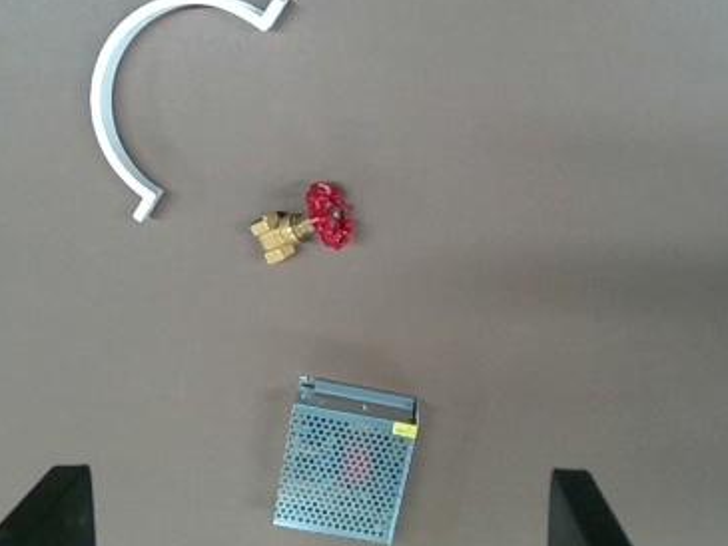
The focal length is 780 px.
In the tool frame, the up-or-down offset from the tool line to the red valve handle is 0.030 m up.
For the fingertips to be even with the red valve handle, the arm must advance 0.405 m.
